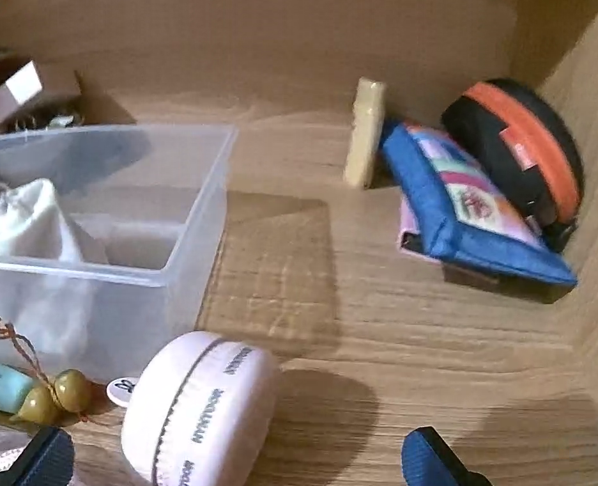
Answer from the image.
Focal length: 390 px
- For my depth test, please say which of the blue pouch at (472, 217) and the pink round case at (204, 427) is the farther object. Answer in JSON.
- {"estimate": "blue pouch"}
- Quick one: the spot at pixel (503, 359) or the white pouch at (28, 226), which is farther out from the camera? Answer in JSON.
- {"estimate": "spot at pixel (503, 359)"}
- Estimate the camera's range to the black case at (522, 152). Give it in cm. Answer in JSON.
- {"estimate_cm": 23}
- Camera-to-bin at (114, 274) range (cm)? Answer in JSON.
- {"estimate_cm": 12}
- what is distance between the black case at (522, 152) and the counter at (370, 344)
Give it in cm. Answer in JSON.
- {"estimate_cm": 17}
